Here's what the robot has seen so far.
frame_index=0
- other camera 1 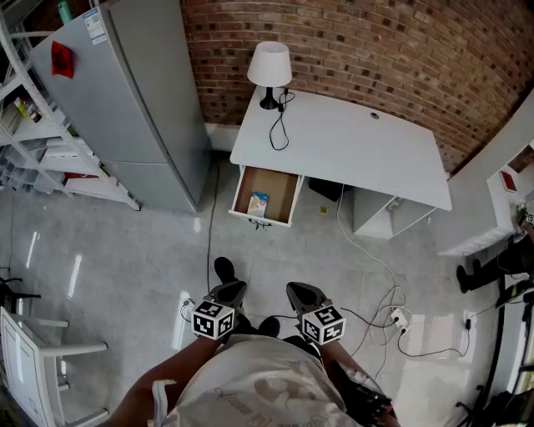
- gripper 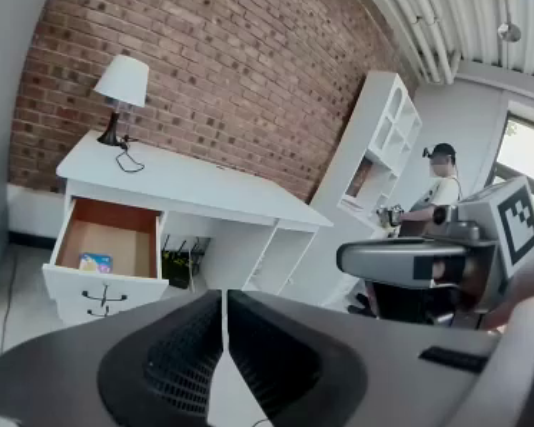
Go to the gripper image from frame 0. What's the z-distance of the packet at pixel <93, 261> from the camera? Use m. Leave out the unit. 0.52
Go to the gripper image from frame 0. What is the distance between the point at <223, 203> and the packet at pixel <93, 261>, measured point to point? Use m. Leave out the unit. 0.46
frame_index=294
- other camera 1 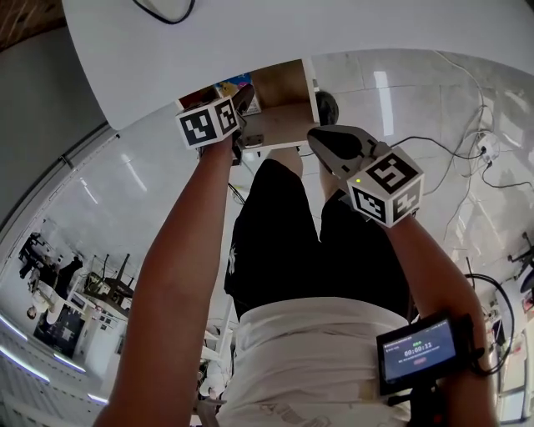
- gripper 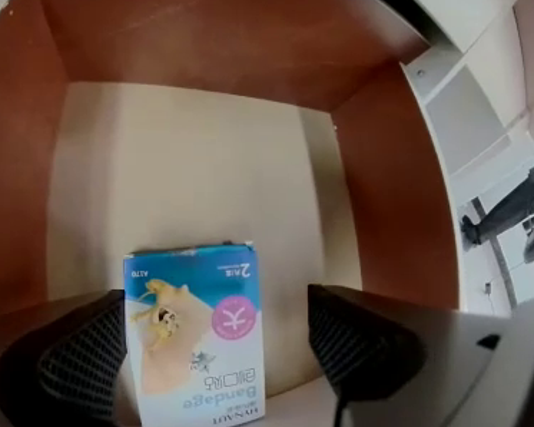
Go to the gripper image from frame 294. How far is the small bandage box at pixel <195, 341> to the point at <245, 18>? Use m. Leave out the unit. 0.21
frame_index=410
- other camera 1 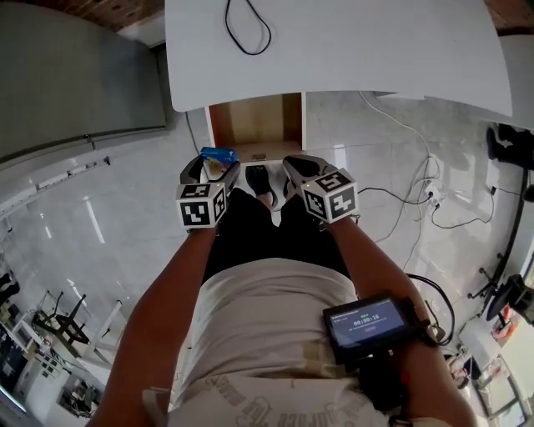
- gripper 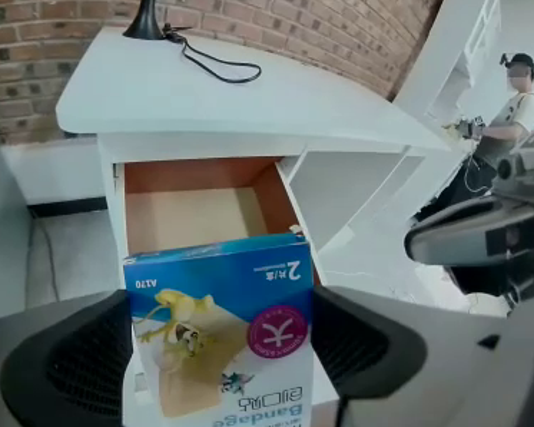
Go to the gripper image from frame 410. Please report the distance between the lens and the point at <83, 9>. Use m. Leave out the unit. 0.29
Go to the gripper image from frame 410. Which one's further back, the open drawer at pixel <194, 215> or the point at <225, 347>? open drawer at pixel <194, 215>
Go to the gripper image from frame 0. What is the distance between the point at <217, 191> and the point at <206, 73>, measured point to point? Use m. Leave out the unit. 0.69
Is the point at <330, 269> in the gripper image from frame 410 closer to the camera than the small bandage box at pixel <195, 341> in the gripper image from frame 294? No.
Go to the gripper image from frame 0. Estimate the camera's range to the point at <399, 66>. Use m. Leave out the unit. 1.95
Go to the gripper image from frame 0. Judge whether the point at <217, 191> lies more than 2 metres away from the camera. No.
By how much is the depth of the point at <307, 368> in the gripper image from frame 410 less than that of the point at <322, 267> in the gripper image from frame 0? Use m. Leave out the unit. 1.72
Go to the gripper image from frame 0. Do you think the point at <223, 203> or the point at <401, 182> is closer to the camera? point at <223, 203>
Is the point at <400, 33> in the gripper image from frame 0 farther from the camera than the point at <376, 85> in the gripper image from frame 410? Yes.
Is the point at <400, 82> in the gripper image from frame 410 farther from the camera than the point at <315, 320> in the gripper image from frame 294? Yes.
